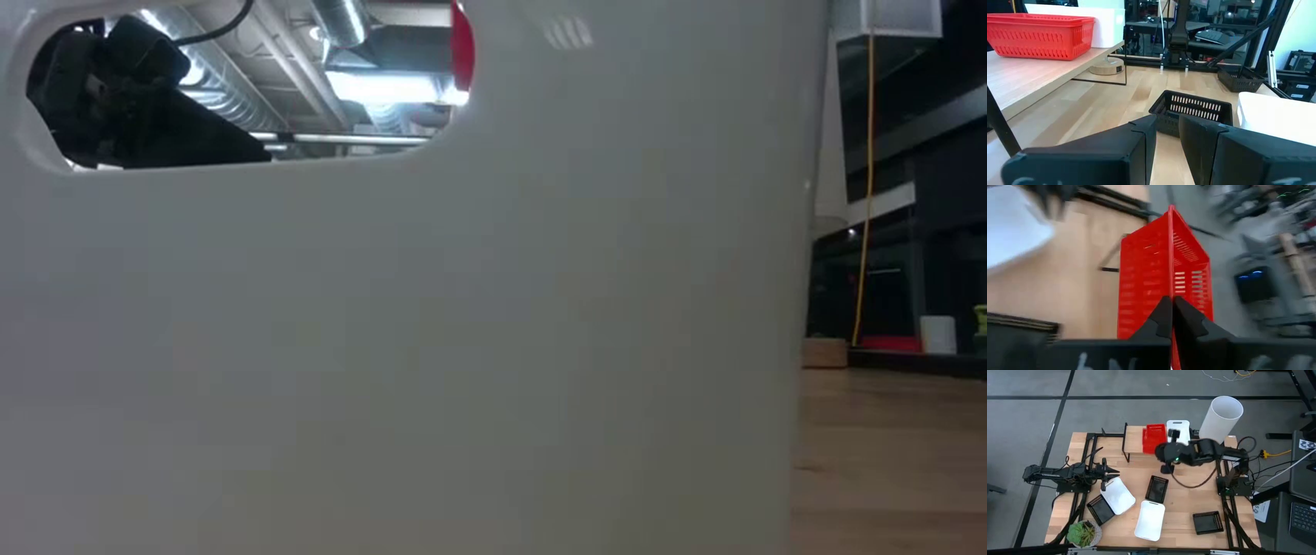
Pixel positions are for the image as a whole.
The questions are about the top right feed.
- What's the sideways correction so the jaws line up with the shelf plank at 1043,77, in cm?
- 16.0 centimetres left
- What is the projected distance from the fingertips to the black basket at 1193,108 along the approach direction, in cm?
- Approximately 30.8 centimetres
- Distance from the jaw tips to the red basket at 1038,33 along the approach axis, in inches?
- Approximately 7.4 inches
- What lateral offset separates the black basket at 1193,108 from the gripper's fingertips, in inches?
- 3.8 inches right
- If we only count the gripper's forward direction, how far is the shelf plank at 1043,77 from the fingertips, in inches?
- Approximately 4.9 inches
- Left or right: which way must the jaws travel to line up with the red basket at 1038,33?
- Left
